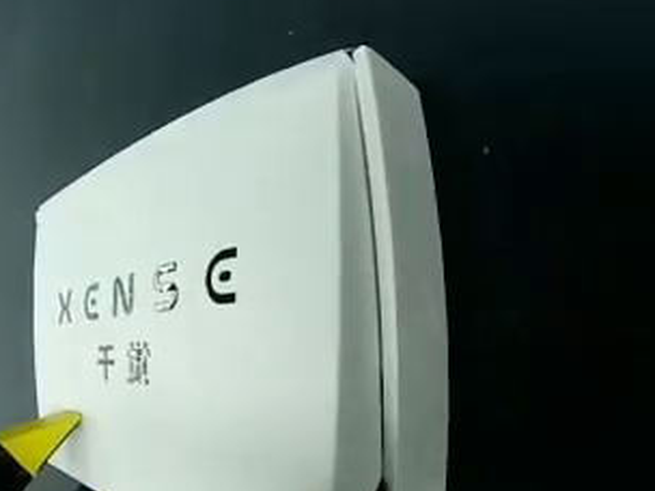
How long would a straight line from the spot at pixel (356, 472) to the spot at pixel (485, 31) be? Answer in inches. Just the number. 5.5
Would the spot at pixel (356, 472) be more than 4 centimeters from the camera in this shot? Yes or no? Yes.
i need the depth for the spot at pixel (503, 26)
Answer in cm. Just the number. 13.1
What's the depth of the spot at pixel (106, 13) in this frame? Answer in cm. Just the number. 25.4
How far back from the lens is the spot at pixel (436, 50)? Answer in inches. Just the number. 5.7
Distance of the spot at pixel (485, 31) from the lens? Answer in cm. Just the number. 13.4
